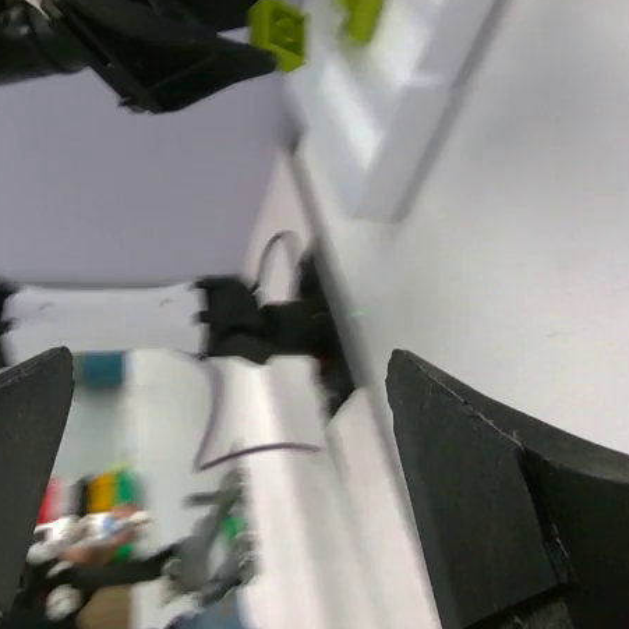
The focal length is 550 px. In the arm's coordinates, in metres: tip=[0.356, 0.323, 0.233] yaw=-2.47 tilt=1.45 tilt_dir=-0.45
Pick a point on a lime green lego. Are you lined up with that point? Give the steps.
Lime green lego: pixel (275, 21)
Spot straight below the gripper: right of the image
Error right in the image ≈ -0.116 m
Error up in the image ≈ 0.211 m
Image right, in the arm's axes = (cos(yaw), sin(yaw)) = (cos(-2.47), sin(-2.47)) = (-0.783, -0.622)
Image up, in the arm's axes = (-sin(yaw), cos(yaw)) = (0.622, -0.783)
Move = error right × image right + error up × image up = -0.116 × (-0.783, -0.622) + 0.211 × (0.622, -0.783) = (0.222, -0.093) m
New position = tip + move = (0.356, 0.323) + (0.222, -0.093) = (0.578, 0.230) m
Length of the move = √(0.222² + (-0.093)²) = 0.241 m
Lined up (within 0.02 m)? 0.241 ≥ 0.02, so no
